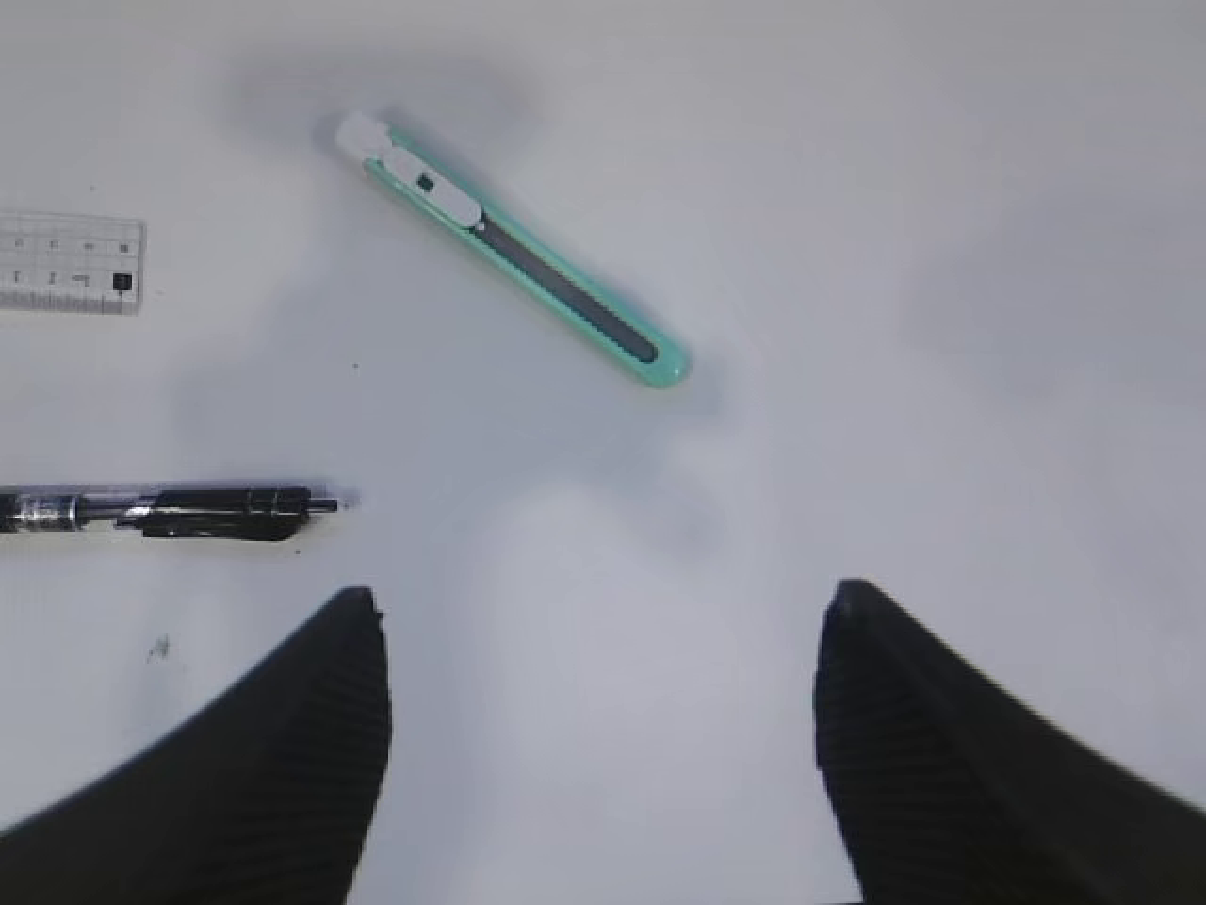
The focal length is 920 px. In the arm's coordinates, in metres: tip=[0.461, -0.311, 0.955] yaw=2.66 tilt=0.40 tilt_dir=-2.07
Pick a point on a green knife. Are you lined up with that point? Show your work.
Green knife: pixel (515, 249)
Where the gripper would land: (585, 483)
Offset right in the picture ≈ -0.021 m
Offset up in the picture ≈ 0.073 m
Picture right, in the arm's axes = (cos(yaw), sin(yaw)) = (cos(2.66), sin(2.66)) = (-0.886, 0.463)
Picture up, in the arm's axes = (-sin(yaw), cos(yaw)) = (-0.463, -0.886)
Move = offset right × picture right + offset up × picture up = -0.021 × (-0.886, 0.463) + 0.073 × (-0.463, -0.886) = (-0.015, -0.074) m
Target = tip + move = (0.461, -0.311) + (-0.015, -0.074) = (0.446, -0.385) m
Length of the move = √((-0.015)² + (-0.074)²) = 0.076 m
Lined up (within 0.02 m)? 0.076 ≥ 0.02, so no
